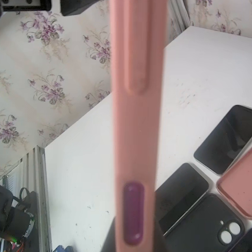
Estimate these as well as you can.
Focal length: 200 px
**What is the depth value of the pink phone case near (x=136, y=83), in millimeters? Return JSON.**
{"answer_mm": 44}

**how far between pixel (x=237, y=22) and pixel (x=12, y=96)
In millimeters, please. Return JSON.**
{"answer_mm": 757}

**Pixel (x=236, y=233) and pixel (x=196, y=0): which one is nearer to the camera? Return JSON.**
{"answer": "pixel (x=236, y=233)"}

